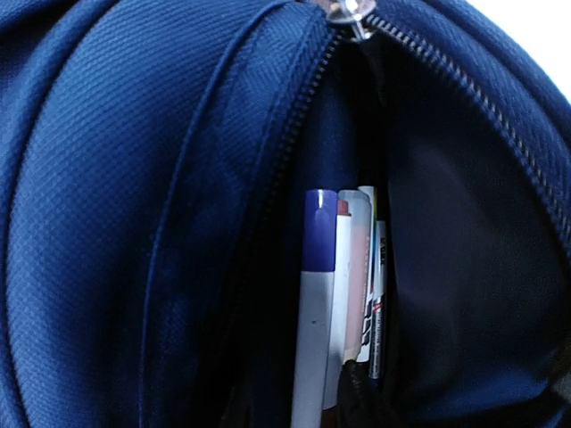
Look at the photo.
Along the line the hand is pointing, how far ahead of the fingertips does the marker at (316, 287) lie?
Roughly 0.7 cm.
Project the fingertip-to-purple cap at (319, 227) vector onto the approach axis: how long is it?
Close to 1.3 cm.
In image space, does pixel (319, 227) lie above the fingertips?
Yes.
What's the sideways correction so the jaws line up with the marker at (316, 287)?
Close to 0.6 cm right.
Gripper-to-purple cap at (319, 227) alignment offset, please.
Shift 0.7 cm right and 4.9 cm up.
